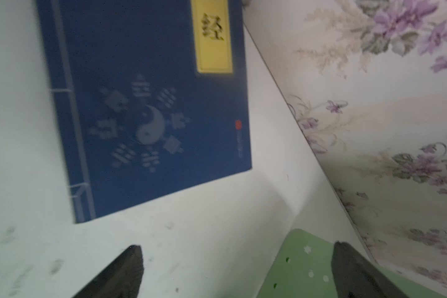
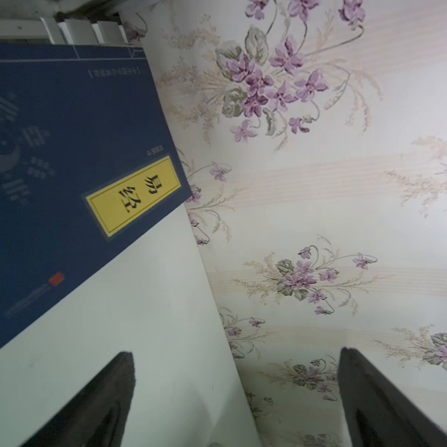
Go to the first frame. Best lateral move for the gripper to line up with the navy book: left.
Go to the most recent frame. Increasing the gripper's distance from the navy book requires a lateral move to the right.
